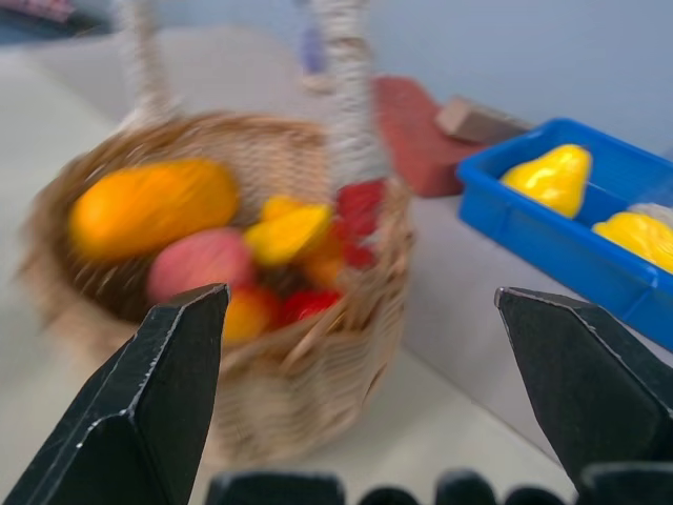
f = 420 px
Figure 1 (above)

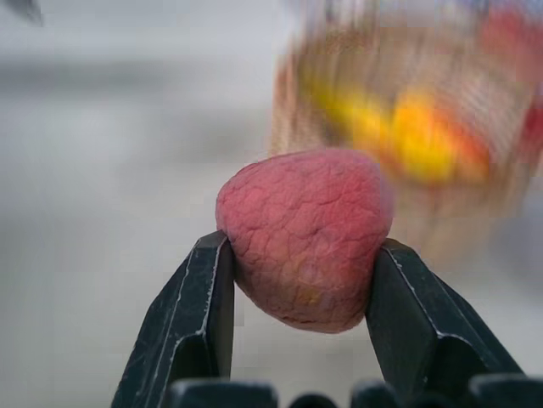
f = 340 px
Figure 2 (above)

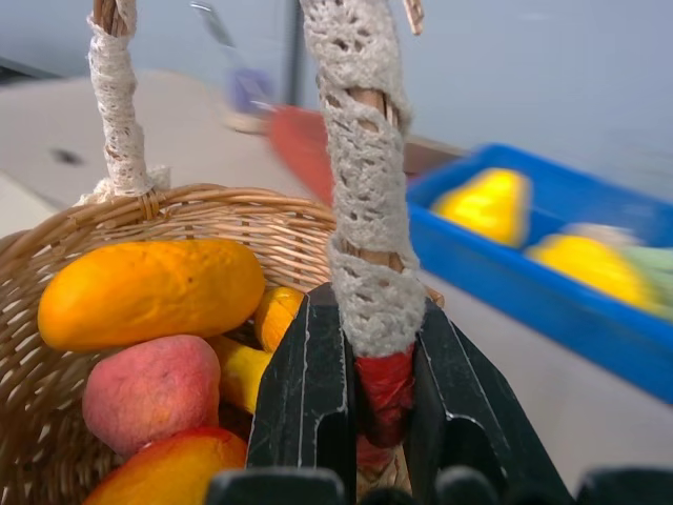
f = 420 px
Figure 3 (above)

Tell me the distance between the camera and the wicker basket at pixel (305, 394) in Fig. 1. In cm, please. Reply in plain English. 16.2cm or so.
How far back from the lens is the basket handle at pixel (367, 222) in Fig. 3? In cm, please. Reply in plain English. The basket handle at pixel (367, 222) in Fig. 3 sits about 6.3cm away.
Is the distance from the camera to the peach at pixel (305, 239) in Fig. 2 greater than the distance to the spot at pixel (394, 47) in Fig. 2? No
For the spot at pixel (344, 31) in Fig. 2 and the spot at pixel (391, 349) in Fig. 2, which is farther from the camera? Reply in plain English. The spot at pixel (344, 31) in Fig. 2 is the farther one.
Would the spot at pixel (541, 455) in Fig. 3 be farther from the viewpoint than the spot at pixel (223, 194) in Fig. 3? No
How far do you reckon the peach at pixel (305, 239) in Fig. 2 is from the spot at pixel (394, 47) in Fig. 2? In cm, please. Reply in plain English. It's about 29.0cm.
